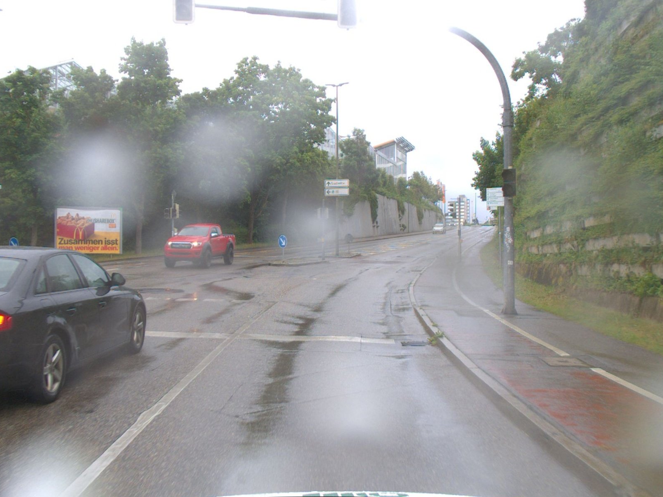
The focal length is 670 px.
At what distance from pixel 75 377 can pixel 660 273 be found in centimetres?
1007

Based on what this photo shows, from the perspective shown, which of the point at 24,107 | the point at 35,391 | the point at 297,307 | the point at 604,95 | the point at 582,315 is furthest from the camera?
the point at 24,107

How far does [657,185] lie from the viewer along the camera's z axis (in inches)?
500

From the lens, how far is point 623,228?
14.3 meters

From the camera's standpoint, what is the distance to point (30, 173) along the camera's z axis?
37.0 metres

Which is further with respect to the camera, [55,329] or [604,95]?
[604,95]

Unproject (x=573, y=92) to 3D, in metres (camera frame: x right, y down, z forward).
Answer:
(7.84, -4.82, 21.76)

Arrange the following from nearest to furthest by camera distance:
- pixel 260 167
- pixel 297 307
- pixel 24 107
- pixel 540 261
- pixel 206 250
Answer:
pixel 297 307, pixel 540 261, pixel 206 250, pixel 24 107, pixel 260 167

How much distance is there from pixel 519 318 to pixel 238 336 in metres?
5.54

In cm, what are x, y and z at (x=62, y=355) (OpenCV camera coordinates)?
(-258, 97, 638)

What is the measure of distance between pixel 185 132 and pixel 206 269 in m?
18.2

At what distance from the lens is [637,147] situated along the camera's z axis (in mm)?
14651

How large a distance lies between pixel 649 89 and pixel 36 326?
48.6 feet

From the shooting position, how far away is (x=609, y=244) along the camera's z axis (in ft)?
49.9

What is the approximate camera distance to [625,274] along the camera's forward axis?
45.4ft

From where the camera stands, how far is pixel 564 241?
18636mm

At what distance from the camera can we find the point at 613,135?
17.1m

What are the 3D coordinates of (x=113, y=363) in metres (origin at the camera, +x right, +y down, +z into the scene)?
(-2.73, 1.37, 8.36)

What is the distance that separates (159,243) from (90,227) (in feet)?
38.1

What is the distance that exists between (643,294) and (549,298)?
15.2ft

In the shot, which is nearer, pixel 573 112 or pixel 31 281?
pixel 31 281

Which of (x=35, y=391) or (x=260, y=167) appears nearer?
(x=35, y=391)

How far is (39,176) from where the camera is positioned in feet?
120
